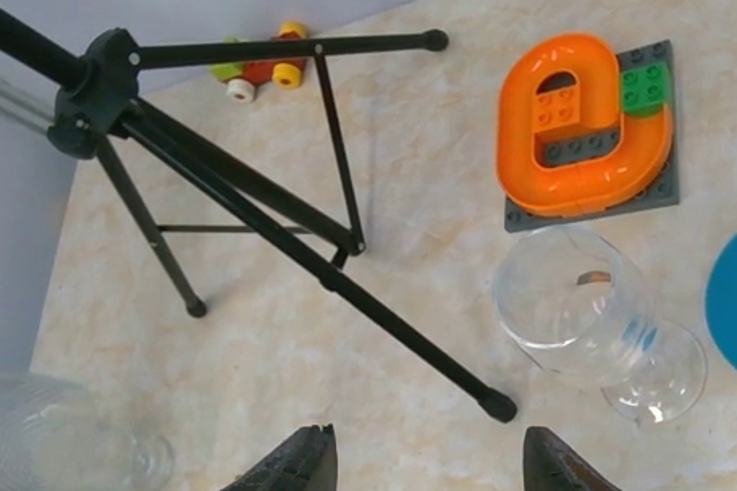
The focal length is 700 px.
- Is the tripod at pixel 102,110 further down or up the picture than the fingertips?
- The tripod at pixel 102,110 is further up in the picture.
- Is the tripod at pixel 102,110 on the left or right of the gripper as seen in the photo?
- The answer is left.
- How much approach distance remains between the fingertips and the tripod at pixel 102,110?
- 0.254 metres or so.
